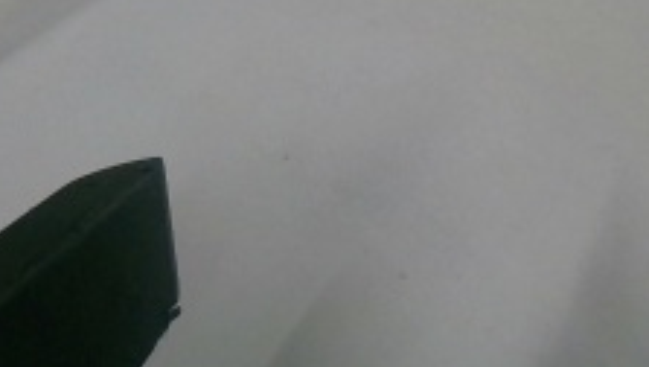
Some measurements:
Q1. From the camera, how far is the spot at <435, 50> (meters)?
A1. Estimated at 0.169 m.

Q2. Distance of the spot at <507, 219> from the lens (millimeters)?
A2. It's roughly 139 mm from the lens.

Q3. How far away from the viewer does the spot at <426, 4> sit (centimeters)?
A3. 17.9 cm, roughly.

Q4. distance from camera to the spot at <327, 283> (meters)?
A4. That's 0.132 m.

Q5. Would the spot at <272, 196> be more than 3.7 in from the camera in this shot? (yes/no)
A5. Yes

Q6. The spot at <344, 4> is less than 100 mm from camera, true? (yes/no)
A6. No

